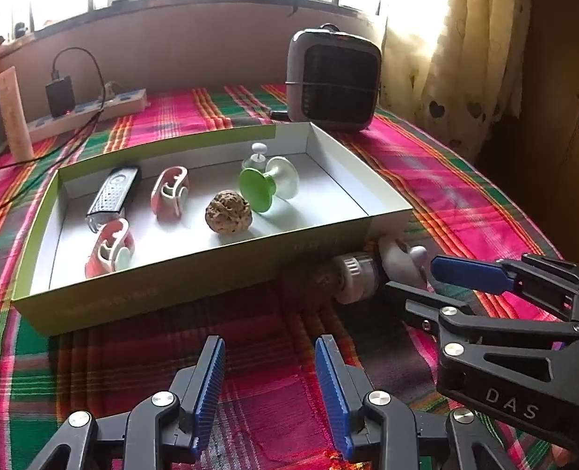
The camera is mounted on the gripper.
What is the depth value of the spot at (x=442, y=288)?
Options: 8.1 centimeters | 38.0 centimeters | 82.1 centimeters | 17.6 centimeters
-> 17.6 centimeters
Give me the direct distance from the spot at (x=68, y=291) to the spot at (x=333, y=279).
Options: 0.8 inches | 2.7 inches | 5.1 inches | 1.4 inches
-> 5.1 inches
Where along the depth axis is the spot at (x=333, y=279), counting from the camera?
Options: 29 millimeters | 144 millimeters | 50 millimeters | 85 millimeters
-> 144 millimeters
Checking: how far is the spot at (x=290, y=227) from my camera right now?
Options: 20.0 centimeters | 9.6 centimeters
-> 20.0 centimeters
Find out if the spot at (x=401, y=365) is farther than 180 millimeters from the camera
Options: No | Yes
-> No
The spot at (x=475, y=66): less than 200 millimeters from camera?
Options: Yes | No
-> No
